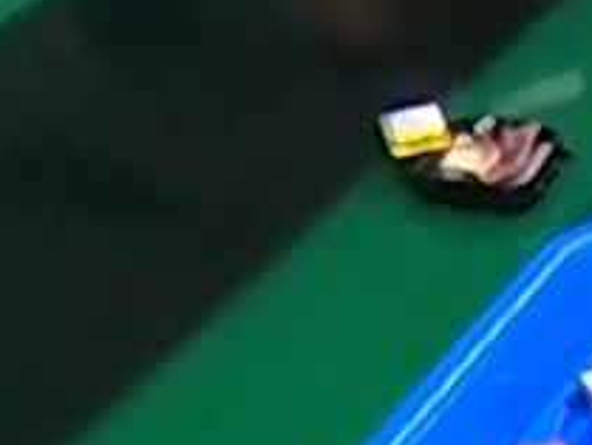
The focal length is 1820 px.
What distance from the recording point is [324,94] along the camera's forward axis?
5.294 feet

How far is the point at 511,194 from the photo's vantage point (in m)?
0.564

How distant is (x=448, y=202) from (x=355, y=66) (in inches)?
38.74

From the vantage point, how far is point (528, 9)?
1.448 m

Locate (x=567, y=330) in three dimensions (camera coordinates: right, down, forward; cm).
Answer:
(7.5, 3.0, 50.1)

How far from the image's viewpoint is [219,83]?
170.0 centimetres

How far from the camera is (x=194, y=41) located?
167.7 cm

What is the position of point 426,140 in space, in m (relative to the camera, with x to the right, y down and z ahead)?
(0.042, -0.026, 0.582)

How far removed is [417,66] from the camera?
152.2 cm

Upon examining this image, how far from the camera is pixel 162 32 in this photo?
1.714 metres

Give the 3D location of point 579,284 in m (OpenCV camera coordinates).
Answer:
(0.078, 0.017, 0.496)

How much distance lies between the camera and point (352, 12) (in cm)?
152.0

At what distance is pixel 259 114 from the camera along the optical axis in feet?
5.587
